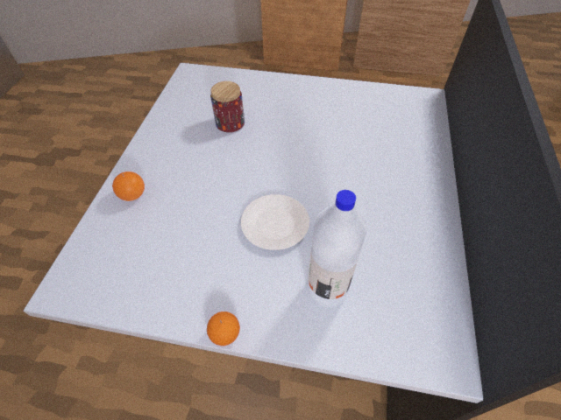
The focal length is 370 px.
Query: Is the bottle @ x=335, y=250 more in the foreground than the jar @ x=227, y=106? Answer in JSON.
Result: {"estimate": true}
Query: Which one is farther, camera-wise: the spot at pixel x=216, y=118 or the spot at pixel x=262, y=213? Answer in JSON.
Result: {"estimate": "spot at pixel x=216, y=118"}
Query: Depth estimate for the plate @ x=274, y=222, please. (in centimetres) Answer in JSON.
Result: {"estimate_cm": 91.2}
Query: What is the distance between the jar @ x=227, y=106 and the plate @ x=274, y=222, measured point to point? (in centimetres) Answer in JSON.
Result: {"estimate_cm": 36.8}
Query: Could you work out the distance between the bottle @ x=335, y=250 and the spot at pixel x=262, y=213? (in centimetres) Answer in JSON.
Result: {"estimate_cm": 35.7}
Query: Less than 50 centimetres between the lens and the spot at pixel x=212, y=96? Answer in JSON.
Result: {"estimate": false}
